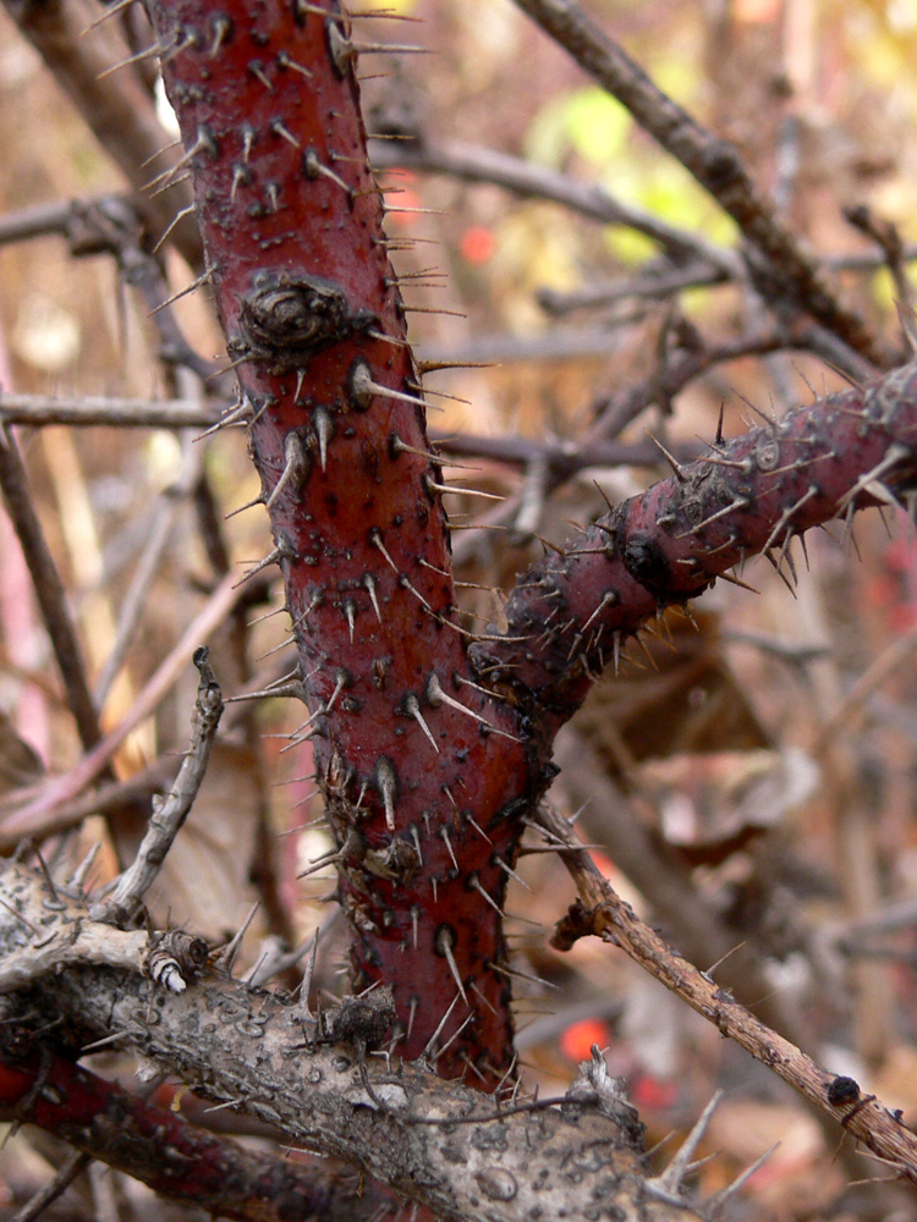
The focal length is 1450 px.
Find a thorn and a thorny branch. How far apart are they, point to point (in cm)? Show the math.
Thorn: pixel (459, 705), depth: about 13.1 cm
Thorny branch: pixel (169, 805), depth: about 14.0 cm
Offset in the image plane: about 3.0 cm
Depth offset = 14.0 - 13.1 = 0.9 cm
Total distance = sqrt(offset in the image plane^2 + depth offset^2) = sqrt(3.0^2 + 0.9^2) = 3.1 cm
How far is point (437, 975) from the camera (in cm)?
14.2
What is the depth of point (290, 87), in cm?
11.3
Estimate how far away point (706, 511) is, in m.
0.12
